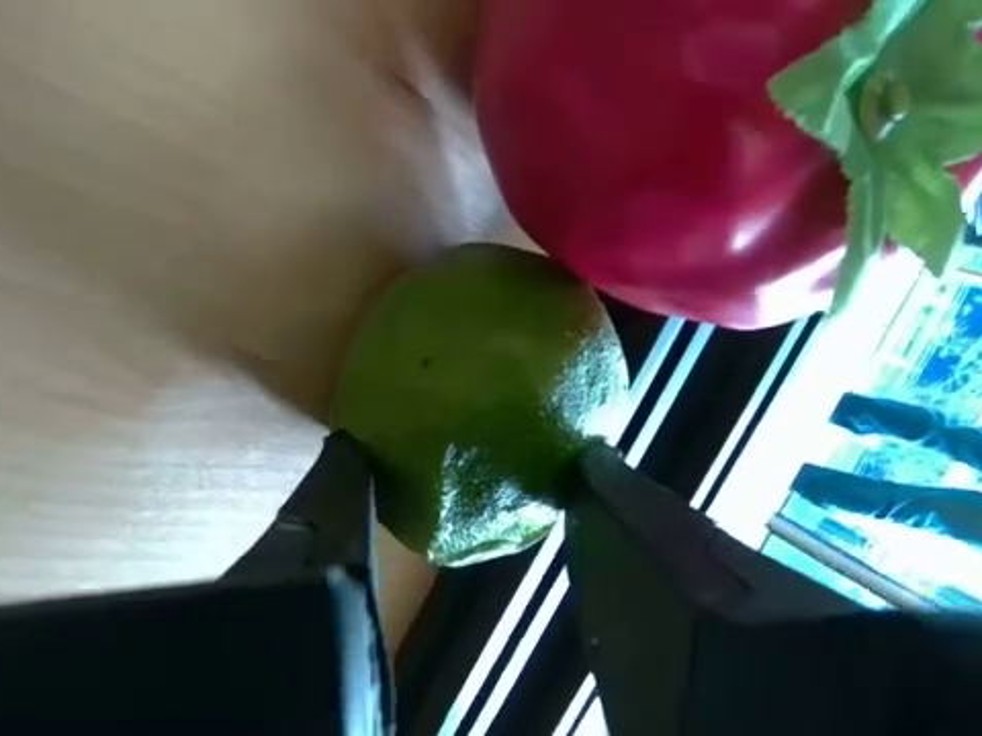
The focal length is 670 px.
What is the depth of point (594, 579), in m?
0.087
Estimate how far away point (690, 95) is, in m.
0.082
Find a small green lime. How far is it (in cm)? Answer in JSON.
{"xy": [483, 379], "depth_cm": 9.9}
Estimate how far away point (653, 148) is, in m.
0.087
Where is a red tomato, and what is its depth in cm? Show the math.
Pixel: (670, 187)
Opposite edges: (494, 164), (837, 164)
Apparent size = 837 - 494 = 343 px
Real size ≈ 4.7 cm
Depth = focal length · real size / apparent size = 670 · 4.7 / 343 = 9.2 cm
